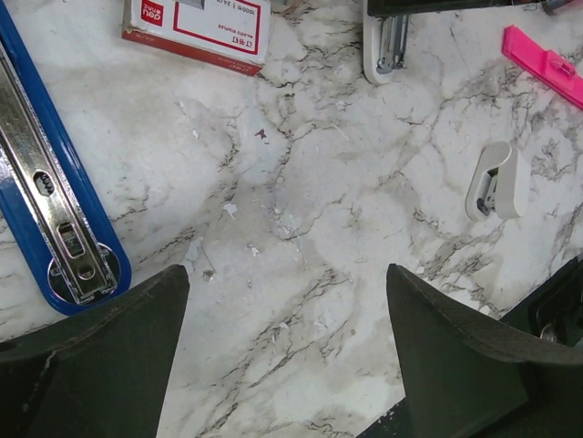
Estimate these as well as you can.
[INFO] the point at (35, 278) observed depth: 17.1 cm
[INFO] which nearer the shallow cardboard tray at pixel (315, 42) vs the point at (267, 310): not in frame
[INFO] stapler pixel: (24, 154)
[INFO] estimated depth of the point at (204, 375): 21.3 cm
